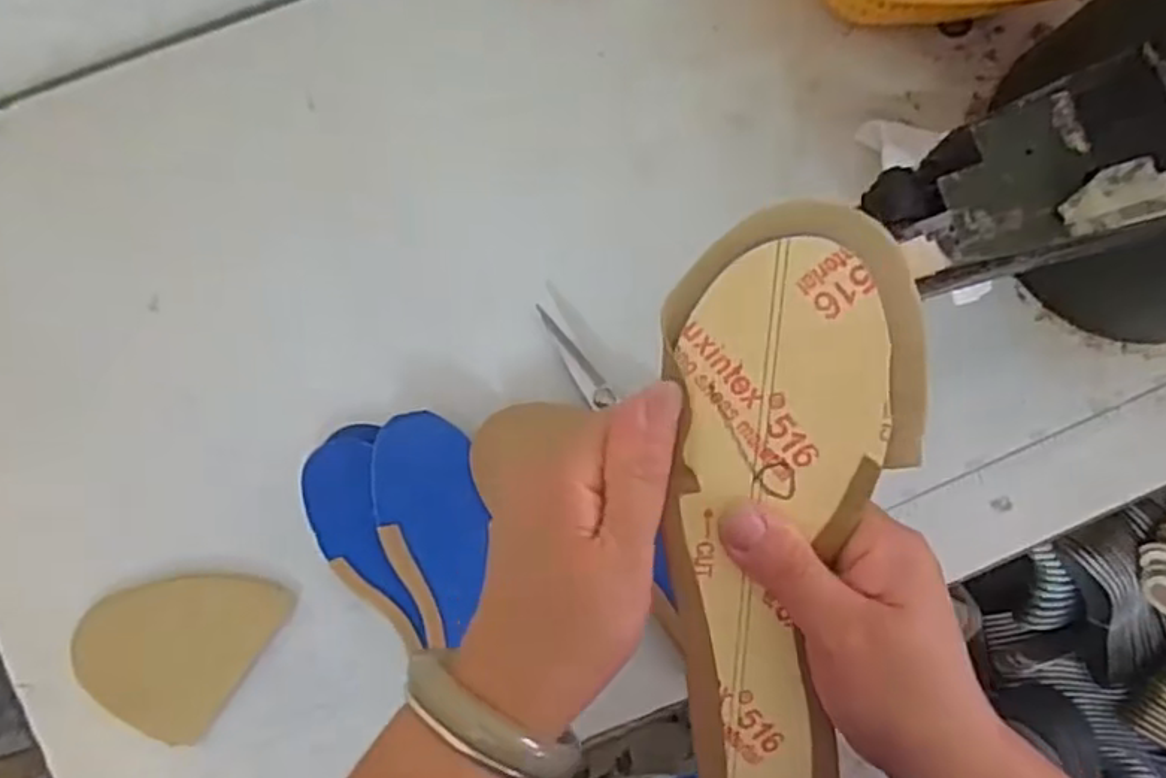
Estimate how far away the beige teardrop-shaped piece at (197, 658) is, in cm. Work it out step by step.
Endpoints: (248, 573), (134, 730)
True span ≈ 11.9 cm
Apparent span = √((248 - 134)² + (730 - 573)²) = 194 px
Focal length ≈ 860 px
Distance = focal length × true span / apparent span = 860 × 11.9 / 194 = 52.8 cm
